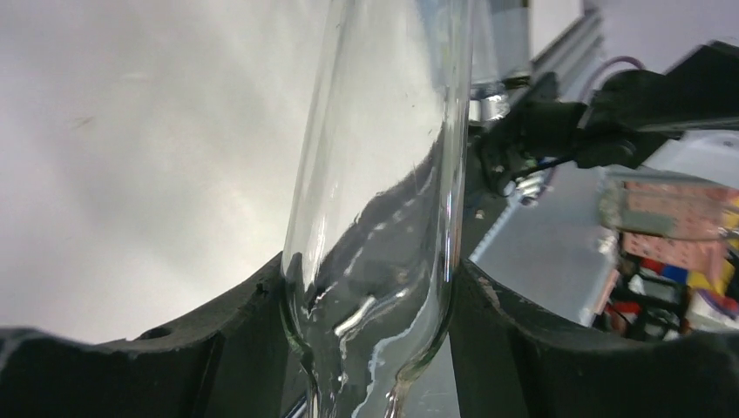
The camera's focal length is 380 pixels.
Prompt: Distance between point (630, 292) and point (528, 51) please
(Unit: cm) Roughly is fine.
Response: 345 cm

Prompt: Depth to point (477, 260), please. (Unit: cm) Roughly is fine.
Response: 43 cm

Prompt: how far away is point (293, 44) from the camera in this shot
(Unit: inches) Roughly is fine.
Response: 9 in

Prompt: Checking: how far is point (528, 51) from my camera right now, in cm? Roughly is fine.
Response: 34 cm

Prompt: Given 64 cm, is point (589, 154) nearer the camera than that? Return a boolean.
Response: True

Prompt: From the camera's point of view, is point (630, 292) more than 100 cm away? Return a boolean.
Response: True

